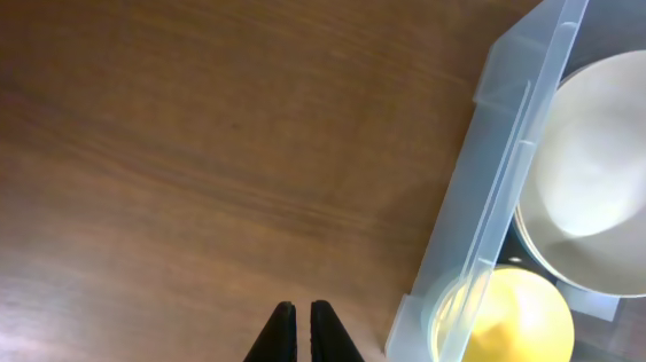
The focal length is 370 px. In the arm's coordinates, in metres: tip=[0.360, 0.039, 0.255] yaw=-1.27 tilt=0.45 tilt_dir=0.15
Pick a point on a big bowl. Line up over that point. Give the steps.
Big bowl: at (604, 178)
Going straight down, the gripper lands at: (286, 221)
Offset right in the image ≈ 0.303 m
Offset up in the image ≈ 0.045 m
Image right, in the arm's axes = (cos(yaw), sin(yaw)) = (cos(-1.27), sin(-1.27)) = (0.296, -0.955)
Image up, in the arm's axes = (-sin(yaw), cos(yaw)) = (0.955, 0.296)
Move = offset right · image right + offset up · image up = 0.303 · (0.296, -0.955) + 0.045 · (0.955, 0.296) = (0.133, -0.276) m
New position = tip + move = (0.360, 0.039) + (0.133, -0.276) = (0.493, -0.237) m
Length of the move = √(0.133² + (-0.276)²) = 0.306 m
Already lined up (within 0.02 m)? 0.306 ≥ 0.02, so no
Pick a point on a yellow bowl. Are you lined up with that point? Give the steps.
Yellow bowl: at (508, 332)
Going straight down, the gripper lands at: (286, 221)
Offset right in the image ≈ 0.205 m
Offset up in the image ≈ -0.099 m
Image right, in the arm's axes = (cos(yaw), sin(yaw)) = (cos(-1.27), sin(-1.27)) = (0.296, -0.955)
Image up, in the arm's axes = (-sin(yaw), cos(yaw)) = (0.955, 0.296)
Move = offset right · image right + offset up · image up = 0.205 · (0.296, -0.955) + (-0.099) · (0.955, 0.296) = (-0.034, -0.225) m
New position = tip + move = (0.360, 0.039) + (-0.034, -0.225) = (0.326, -0.186) m
Length of the move = √((-0.034)² + (-0.225)²) = 0.228 m
Lined up (within 0.02 m)? 0.228 ≥ 0.02, so no
